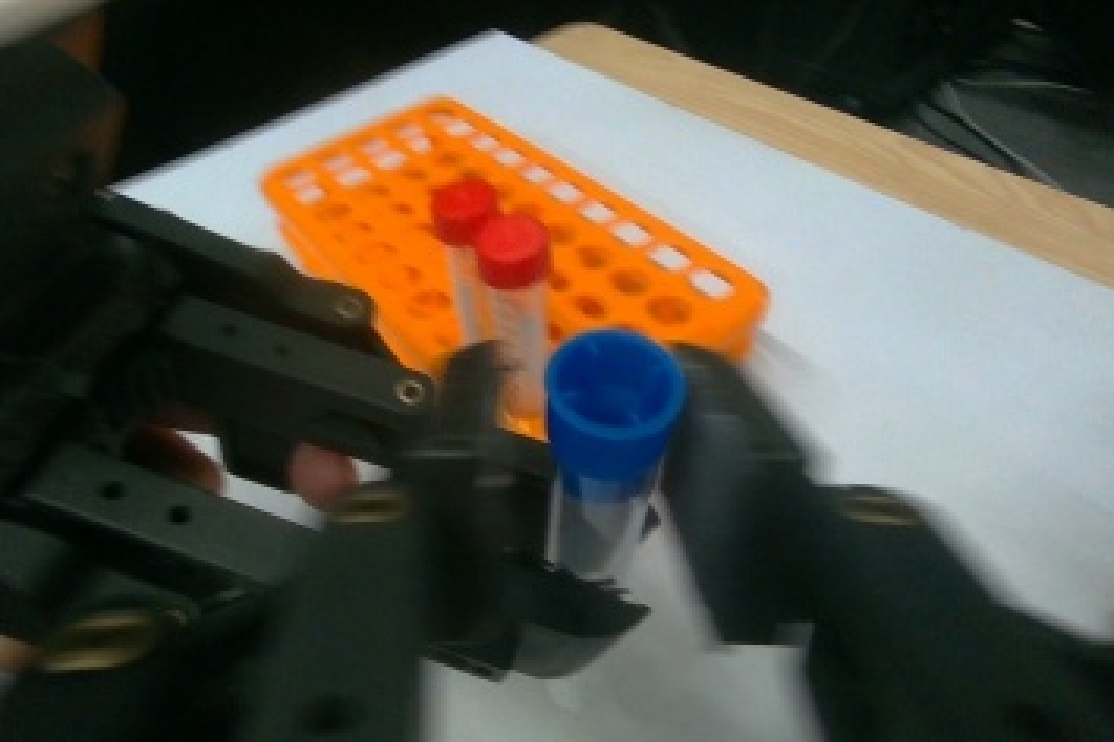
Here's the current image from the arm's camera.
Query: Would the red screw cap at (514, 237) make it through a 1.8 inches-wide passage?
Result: yes
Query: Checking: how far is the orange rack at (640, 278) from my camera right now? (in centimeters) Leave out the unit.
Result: 27.7
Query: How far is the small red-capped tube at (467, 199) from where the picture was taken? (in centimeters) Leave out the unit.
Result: 19.6
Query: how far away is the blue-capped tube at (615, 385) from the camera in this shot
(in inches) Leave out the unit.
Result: 2.9
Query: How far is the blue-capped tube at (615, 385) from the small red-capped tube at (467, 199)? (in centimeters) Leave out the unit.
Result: 13.4
